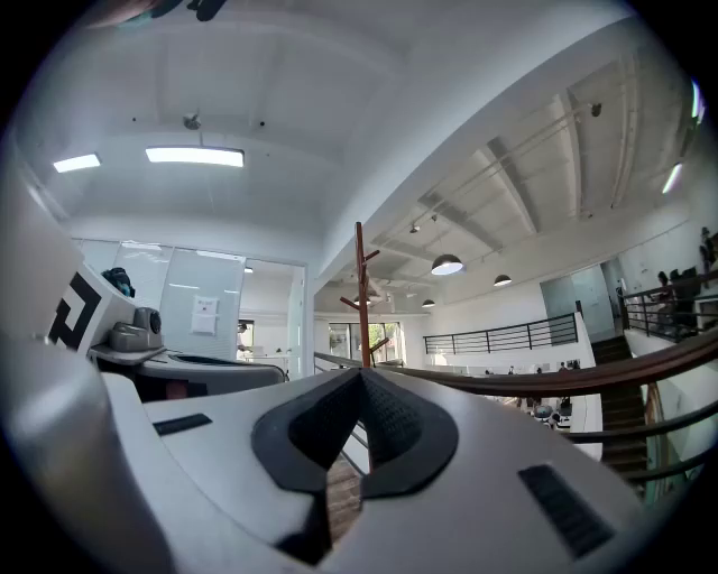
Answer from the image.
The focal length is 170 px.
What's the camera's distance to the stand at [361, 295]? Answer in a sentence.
The camera sees the stand at [361, 295] at a depth of 0.70 m.
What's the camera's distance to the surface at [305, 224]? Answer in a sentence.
The camera sees the surface at [305, 224] at a depth of 2.95 m.
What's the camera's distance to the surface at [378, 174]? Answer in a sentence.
The camera sees the surface at [378, 174] at a depth of 1.37 m.
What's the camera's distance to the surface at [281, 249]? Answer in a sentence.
The camera sees the surface at [281, 249] at a depth of 2.60 m.
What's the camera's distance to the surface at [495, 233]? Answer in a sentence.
The camera sees the surface at [495, 233] at a depth of 3.97 m.
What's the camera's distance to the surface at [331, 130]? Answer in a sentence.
The camera sees the surface at [331, 130] at a depth of 1.77 m.
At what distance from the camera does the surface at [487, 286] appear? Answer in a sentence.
The range from the camera to the surface at [487, 286] is 4.94 m.
